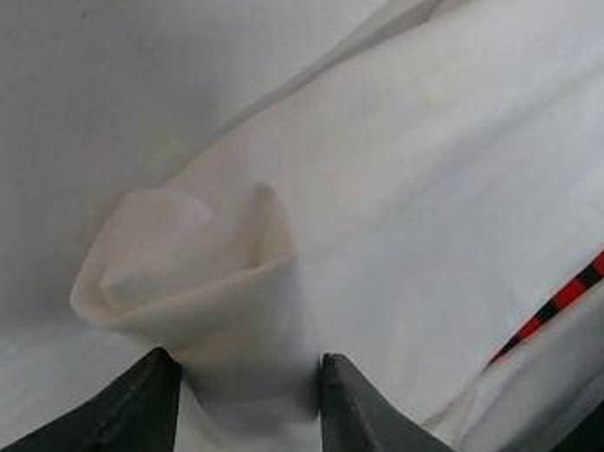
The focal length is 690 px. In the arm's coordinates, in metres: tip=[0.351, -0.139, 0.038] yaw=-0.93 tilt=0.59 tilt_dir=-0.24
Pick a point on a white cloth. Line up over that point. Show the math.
White cloth: at (396, 211)
Going straight down, the gripper lands at: (248, 366)
Error right in the picture ~ 0.054 m
Error up in the picture ~ 0.017 m
Picture right, in the arm's axes = (cos(yaw), sin(yaw)) = (cos(-0.93), sin(-0.93)) = (0.598, -0.802)
Picture up, in the arm's axes = (-sin(yaw), cos(yaw)) = (0.802, 0.598)
Move = error right * picture right + error up * picture up = 0.054 * (0.598, -0.802) + 0.017 * (0.802, 0.598) = (0.046, -0.033) m
Goal = tip + move = (0.351, -0.139) + (0.046, -0.033) = (0.397, -0.172) m
Length of the move = sqrt(0.046**2 + (-0.033)**2) = 0.057 m
Lined up to begin with (within 0.02 m)? 0.057 >= 0.02, so no
